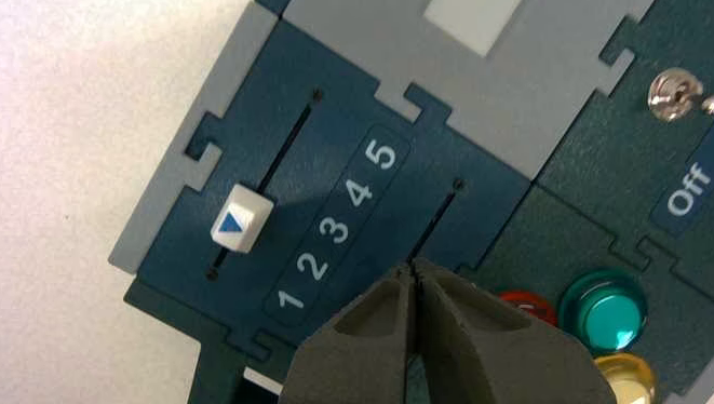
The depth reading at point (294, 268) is 16.3 cm.
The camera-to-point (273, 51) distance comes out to 15.0 cm.
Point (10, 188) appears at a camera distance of 24.7 cm.
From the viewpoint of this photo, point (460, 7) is 14.8 cm away.
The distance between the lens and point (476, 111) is 15.4 cm.
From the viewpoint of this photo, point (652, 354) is 17.0 cm away.
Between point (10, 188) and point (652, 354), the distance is 30.6 cm.
